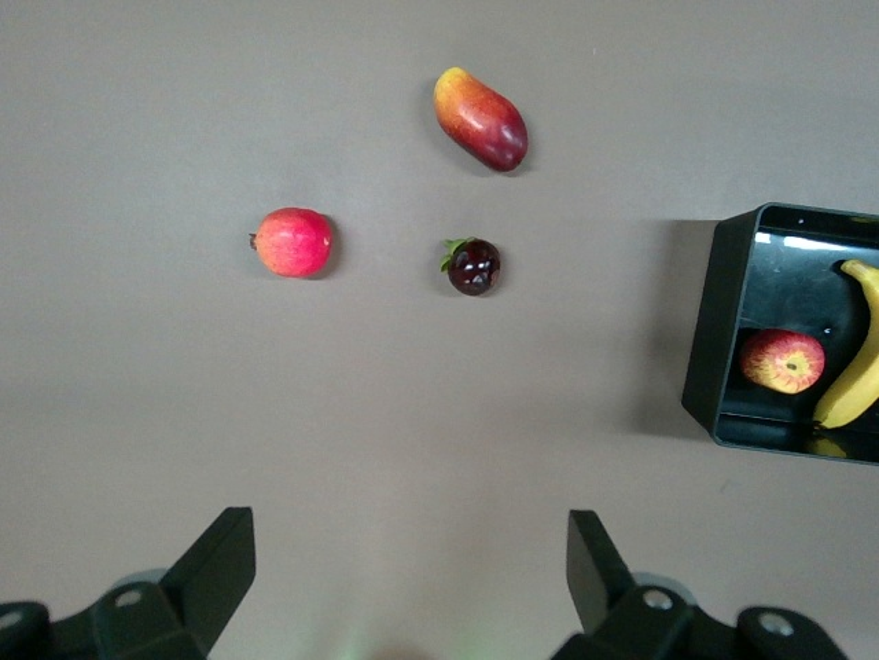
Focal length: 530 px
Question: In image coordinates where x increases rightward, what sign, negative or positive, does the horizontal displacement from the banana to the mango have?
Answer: negative

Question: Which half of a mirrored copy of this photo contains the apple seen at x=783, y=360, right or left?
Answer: left

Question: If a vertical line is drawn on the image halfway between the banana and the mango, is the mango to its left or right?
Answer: left

